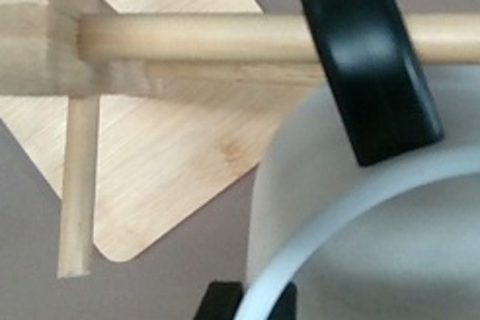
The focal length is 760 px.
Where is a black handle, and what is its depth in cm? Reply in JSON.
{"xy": [365, 49], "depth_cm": 12.6}
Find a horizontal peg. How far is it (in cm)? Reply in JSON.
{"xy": [229, 38], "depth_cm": 15.4}
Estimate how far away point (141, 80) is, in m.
0.339
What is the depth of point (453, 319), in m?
0.214
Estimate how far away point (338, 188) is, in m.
0.130
